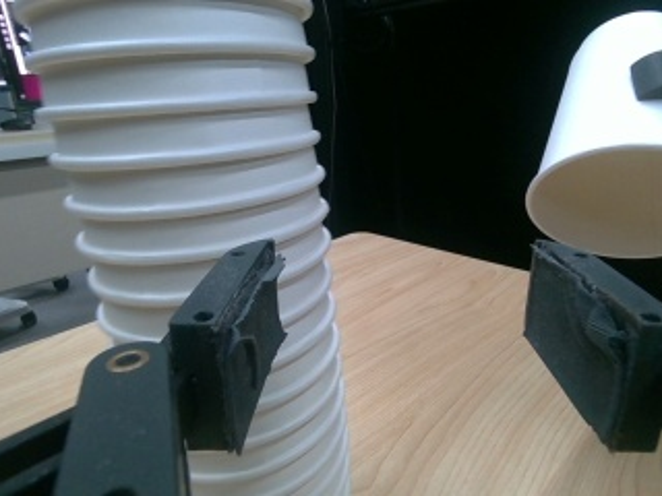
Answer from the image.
So how far away from us is pixel x=565, y=133 in this picture? Answer in a sentence.
Pixel x=565, y=133 is at a depth of 20.1 cm.
what depth is pixel x=427, y=269 at
Answer in a sentence.
Relative to the camera, pixel x=427, y=269 sits at a depth of 54.1 cm.
Depth to pixel x=311, y=135, please. Answer in a sentence.
The estimated depth of pixel x=311, y=135 from the camera is 15.4 cm.
If I'm looking through this camera, how far away is pixel x=158, y=222? Answer in a sentence.
The scene depth at pixel x=158, y=222 is 13.1 cm.
Given pixel x=307, y=445 and pixel x=329, y=94, return the one farther from the camera. Answer in a sentence.
Looking at pixel x=307, y=445 and pixel x=329, y=94, the one further back is pixel x=329, y=94.
Quick one: depth of pixel x=36, y=395? Answer in a sentence.
The z-distance from the camera to pixel x=36, y=395 is 35.9 cm.
I need the actual distance from pixel x=565, y=133 to pixel x=36, y=395, not the on-screen one. Answer in a sentence.
Pixel x=36, y=395 lies at a distance from pixel x=565, y=133 of about 40.8 cm.
